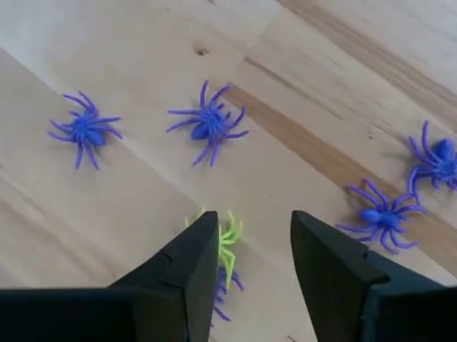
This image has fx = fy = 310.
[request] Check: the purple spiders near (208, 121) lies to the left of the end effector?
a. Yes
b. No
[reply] a.
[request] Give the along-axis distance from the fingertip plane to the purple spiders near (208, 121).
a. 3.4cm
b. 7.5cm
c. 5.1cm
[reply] a.
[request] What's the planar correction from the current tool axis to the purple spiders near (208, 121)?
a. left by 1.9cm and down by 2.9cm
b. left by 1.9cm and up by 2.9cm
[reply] b.
